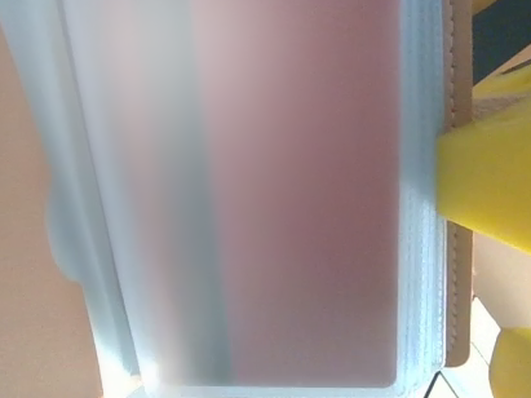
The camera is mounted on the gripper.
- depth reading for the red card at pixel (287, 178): 10.1 cm
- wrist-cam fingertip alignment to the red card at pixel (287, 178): 0.7 cm right and 2.5 cm up
